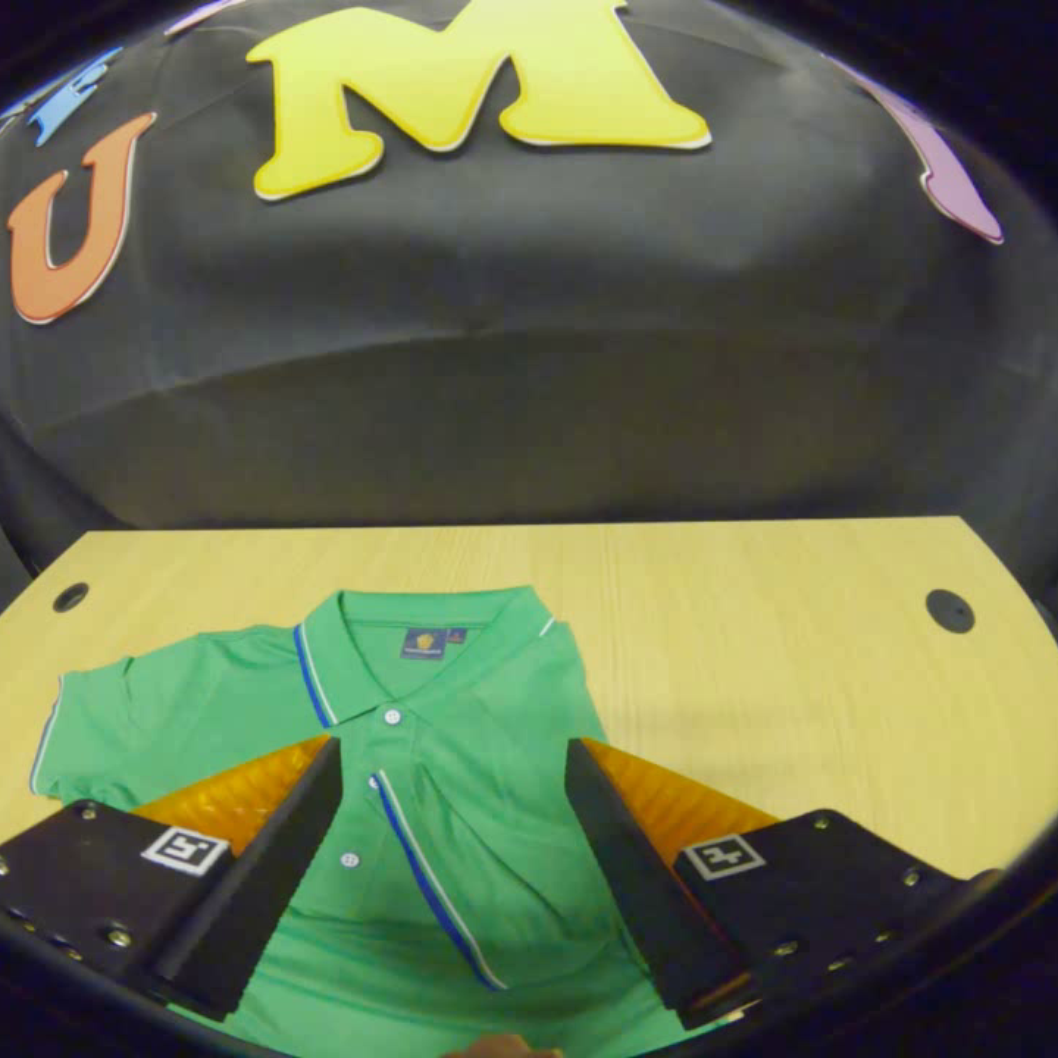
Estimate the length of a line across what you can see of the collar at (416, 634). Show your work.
Physical span ≈ 16.8 cm
Edge pixels: (301, 668), (540, 599)
Span in pixels = √((540 - 301)² + (668 - 599)²) = 249 px
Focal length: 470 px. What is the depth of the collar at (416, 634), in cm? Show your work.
Depth = focal length × physical span / span in pixels = 470 × 16.8 / 249 = 31.7 cm
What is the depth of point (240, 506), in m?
0.45
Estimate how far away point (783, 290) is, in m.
0.23
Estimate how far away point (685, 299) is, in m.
0.26
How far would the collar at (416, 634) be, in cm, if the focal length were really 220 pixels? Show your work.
Depth = focal length × physical span / span in pixels = 220 × 16.8 / 249 = 14.8 cm
